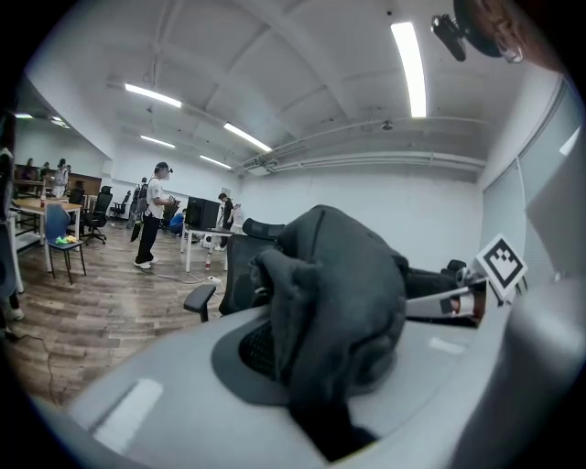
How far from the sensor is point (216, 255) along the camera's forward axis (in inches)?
123.58

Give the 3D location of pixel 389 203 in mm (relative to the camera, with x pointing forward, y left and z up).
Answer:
(2437, -1900, 596)

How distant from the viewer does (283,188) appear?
14.639ft

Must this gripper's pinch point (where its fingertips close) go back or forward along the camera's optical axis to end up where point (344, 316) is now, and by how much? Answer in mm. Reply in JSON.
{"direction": "back", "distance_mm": 47}

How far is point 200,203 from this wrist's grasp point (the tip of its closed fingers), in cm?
248.6

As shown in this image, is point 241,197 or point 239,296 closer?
point 239,296

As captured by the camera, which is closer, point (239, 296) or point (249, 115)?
point (239, 296)

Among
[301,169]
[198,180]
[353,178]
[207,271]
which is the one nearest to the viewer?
[207,271]

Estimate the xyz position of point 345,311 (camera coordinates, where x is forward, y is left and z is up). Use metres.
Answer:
(0.064, -0.026, -0.041)

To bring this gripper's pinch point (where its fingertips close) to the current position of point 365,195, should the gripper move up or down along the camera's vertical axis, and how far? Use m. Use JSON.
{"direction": "up", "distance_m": 0.882}

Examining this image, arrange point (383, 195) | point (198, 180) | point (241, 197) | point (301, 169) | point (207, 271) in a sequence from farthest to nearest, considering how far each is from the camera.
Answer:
point (241, 197), point (198, 180), point (301, 169), point (383, 195), point (207, 271)

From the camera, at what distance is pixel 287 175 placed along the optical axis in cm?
442.0

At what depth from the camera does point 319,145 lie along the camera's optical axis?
136.99 inches

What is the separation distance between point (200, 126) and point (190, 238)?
3667mm

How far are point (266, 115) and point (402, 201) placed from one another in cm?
365.8

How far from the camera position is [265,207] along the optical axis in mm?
4884

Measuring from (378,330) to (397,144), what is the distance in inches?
142.33

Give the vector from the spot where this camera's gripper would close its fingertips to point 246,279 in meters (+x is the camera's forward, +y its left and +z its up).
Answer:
(0.787, 0.341, -0.268)

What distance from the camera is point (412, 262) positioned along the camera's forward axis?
80.52 inches

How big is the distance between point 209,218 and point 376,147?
3.70 metres

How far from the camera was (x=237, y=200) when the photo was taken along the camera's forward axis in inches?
239.56

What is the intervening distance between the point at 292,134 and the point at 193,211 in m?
3.07

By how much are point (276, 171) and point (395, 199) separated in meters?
4.00

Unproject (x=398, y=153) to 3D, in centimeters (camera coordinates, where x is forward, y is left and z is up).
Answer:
(187.7, -180.8, 139.8)

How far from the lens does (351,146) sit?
9.617 feet

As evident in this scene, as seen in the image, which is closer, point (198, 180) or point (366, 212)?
point (366, 212)

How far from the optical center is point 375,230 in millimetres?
2566
